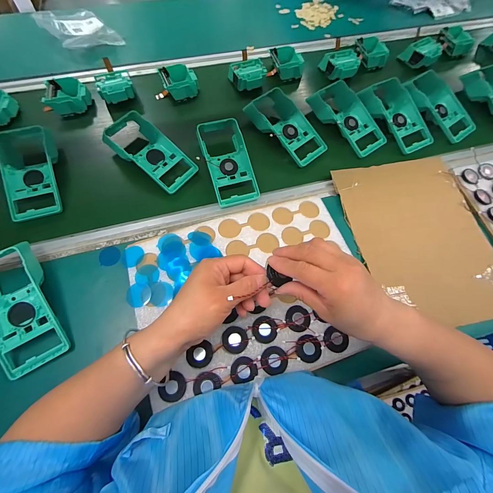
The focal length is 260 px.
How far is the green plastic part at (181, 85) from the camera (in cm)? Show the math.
Opposite edges: (175, 64), (184, 101)
True size ≈ 8.6 cm
Size in the image = √((184 − 175)² + (101 − 64)²) = 38 px
Distance = focal length × true size / size in the image = 260 × 8.6 / 38 = 58.8 cm
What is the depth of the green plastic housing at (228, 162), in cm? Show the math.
Opposite edges: (215, 120), (240, 204)
True size ≈ 16.7 cm
Size in the image = √((240 − 215)² + (204 − 120)²) = 88 px
Distance = focal length × true size / size in the image = 260 × 16.7 / 88 = 49.3 cm
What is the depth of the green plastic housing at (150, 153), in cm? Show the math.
Opposite edges: (114, 122), (184, 184)
True size ≈ 18.1 cm
Size in the image = √((184 − 114)² + (184 − 122)²) = 94 px
Distance = focal length × true size / size in the image = 260 × 18.1 / 94 = 50.1 cm
